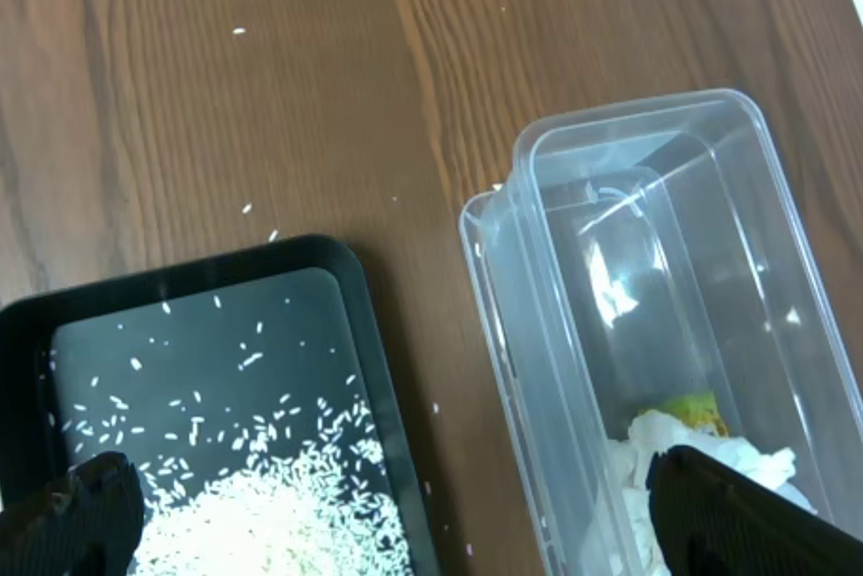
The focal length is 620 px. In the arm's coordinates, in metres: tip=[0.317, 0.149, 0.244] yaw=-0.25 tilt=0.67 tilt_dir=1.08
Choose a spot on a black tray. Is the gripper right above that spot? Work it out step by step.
Black tray: pixel (65, 338)
Going straight down, the gripper lands at: (300, 413)
Error right in the image ~ -0.125 m
Error up in the image ~ 0.038 m
Image right, in the arm's axes = (cos(yaw), sin(yaw)) = (cos(-0.25), sin(-0.25)) = (0.969, -0.247)
Image up, in the arm's axes = (-sin(yaw), cos(yaw)) = (0.247, 0.969)
Move = error right * image right + error up * image up = -0.125 * (0.969, -0.247) + 0.038 * (0.247, 0.969) = (-0.112, 0.068) m
Goal = tip + move = (0.317, 0.149) + (-0.112, 0.068) = (0.205, 0.217) m
Length of the move = sqrt((-0.112)**2 + 0.068**2) = 0.131 m
Lined up (within 0.02 m)? 0.131 >= 0.02, so no
